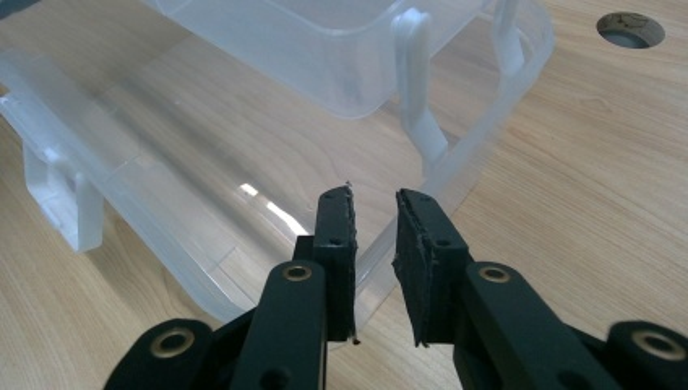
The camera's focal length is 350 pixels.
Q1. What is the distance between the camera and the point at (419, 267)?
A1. 3.2 inches

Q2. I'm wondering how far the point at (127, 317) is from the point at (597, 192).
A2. 11.8 inches

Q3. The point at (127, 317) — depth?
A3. 8.1 inches

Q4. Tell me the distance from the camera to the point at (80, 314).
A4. 8.3 inches

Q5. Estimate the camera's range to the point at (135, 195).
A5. 10.0 inches

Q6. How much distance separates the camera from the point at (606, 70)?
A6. 10.9 inches

